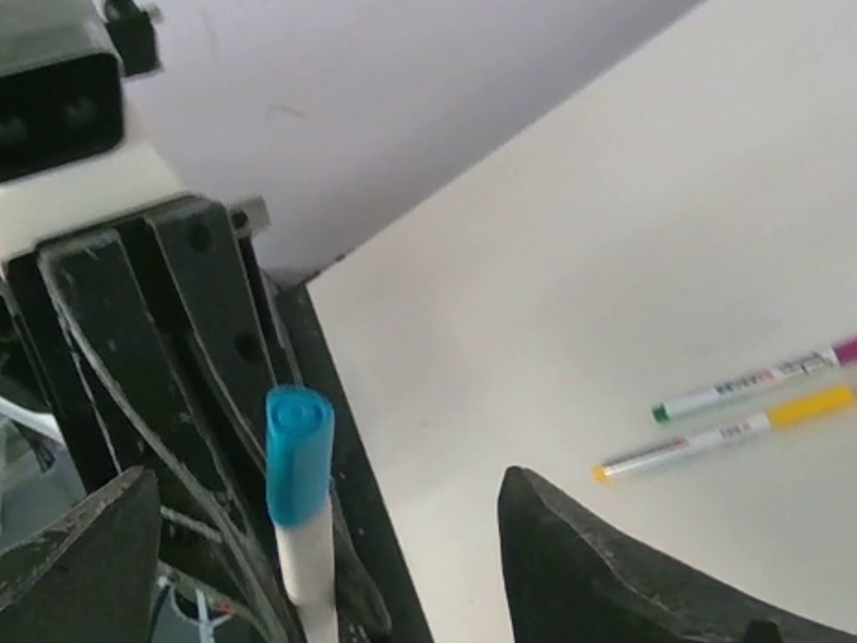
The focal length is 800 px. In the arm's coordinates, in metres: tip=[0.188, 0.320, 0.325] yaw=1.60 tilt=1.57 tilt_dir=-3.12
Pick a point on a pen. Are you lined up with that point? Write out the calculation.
Pen: pixel (835, 400)
Where the gripper would land, going straight down: (330, 482)
Offset right in the image: about 0.102 m
Offset up in the image: about 0.181 m
Image right, in the arm's axes = (cos(yaw), sin(yaw)) = (cos(1.60), sin(1.60)) = (-0.029, 1.000)
Image up, in the arm's axes = (-sin(yaw), cos(yaw)) = (-1.000, -0.029)
Move = offset right * image right + offset up * image up = 0.102 * (-0.029, 1.000) + 0.181 * (-1.000, -0.029) = (-0.184, 0.097) m
Goal = tip + move = (0.188, 0.320) + (-0.184, 0.097) = (0.004, 0.417) m
Distance to move = sqrt((-0.184)^2 + 0.097^2) = 0.208 m
Lined up (within 0.02 m)? 0.208 >= 0.02, so no
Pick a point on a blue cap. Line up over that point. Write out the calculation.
Blue cap: pixel (296, 409)
Where the gripper would land, going straight down: (330, 482)
Offset right in the image: about 0.003 m
Offset up in the image: about 0.007 m
Image right, in the arm's axes = (cos(yaw), sin(yaw)) = (cos(1.60), sin(1.60)) = (-0.029, 1.000)
Image up, in the arm's axes = (-sin(yaw), cos(yaw)) = (-1.000, -0.029)
Move = offset right * image right + offset up * image up = 0.003 * (-0.029, 1.000) + 0.007 * (-1.000, -0.029) = (-0.007, 0.003) m
Goal = tip + move = (0.188, 0.320) + (-0.007, 0.003) = (0.181, 0.323) m
Distance to move = sqrt((-0.007)^2 + 0.003^2) = 0.008 m
Lined up before the move (within 0.02 m)? 0.008 < 0.02, so yes
